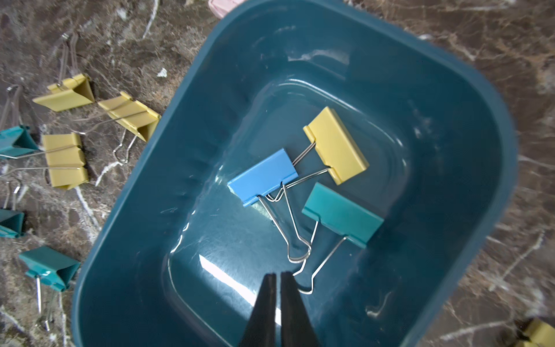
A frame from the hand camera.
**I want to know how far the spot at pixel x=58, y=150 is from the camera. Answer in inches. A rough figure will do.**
8 in

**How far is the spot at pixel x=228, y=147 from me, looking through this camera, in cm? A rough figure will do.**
17 cm

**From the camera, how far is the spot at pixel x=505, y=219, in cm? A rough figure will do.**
14 cm

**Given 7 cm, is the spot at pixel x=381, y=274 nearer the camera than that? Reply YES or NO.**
NO

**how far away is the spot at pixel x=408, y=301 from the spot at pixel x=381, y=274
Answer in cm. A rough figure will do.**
3 cm

